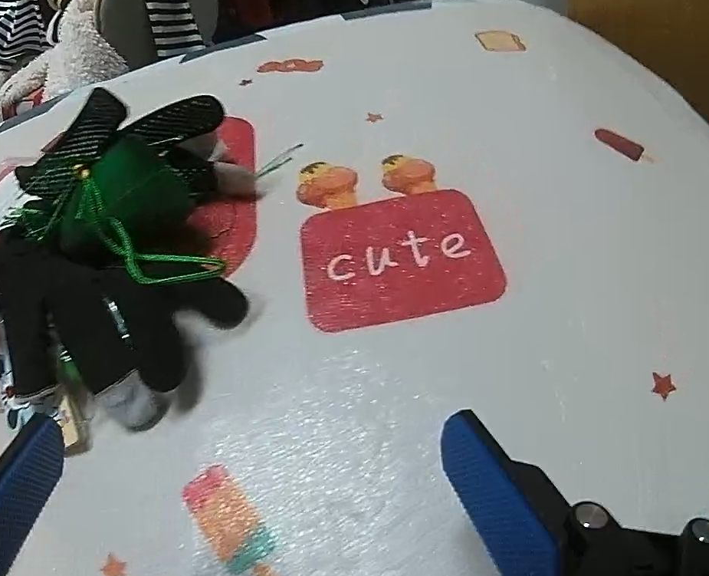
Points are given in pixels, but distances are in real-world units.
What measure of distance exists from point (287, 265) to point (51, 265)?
0.116 m

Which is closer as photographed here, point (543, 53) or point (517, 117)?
point (517, 117)

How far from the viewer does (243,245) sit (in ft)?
0.810

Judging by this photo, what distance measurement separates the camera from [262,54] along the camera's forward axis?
40.7 centimetres

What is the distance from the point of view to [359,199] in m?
0.257

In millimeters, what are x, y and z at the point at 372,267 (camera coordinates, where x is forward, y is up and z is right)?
(226, 10, 9)

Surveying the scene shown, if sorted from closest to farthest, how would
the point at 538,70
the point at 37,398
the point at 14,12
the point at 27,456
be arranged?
the point at 27,456, the point at 37,398, the point at 538,70, the point at 14,12

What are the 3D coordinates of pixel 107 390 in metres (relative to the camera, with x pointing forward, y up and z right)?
(0.174, -0.044, -0.101)

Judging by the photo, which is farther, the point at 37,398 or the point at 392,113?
the point at 392,113

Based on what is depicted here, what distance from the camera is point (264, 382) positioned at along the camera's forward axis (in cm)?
19.5

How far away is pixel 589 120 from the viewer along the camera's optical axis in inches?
11.11

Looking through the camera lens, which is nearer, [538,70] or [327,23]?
[538,70]

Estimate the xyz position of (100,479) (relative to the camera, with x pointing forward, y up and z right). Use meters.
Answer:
(0.170, -0.085, -0.106)

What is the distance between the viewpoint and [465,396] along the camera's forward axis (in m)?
0.180

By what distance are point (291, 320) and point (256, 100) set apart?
217mm

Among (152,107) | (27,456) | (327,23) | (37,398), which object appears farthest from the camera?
(327,23)

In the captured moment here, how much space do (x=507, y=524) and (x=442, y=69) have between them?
1.113 feet

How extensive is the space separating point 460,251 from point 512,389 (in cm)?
7.5

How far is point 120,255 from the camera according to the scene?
21.2 cm

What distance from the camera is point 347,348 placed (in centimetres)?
20.0

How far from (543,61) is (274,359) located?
0.325 m

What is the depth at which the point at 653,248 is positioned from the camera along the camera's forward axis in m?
0.212

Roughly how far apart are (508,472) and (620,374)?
0.392 feet
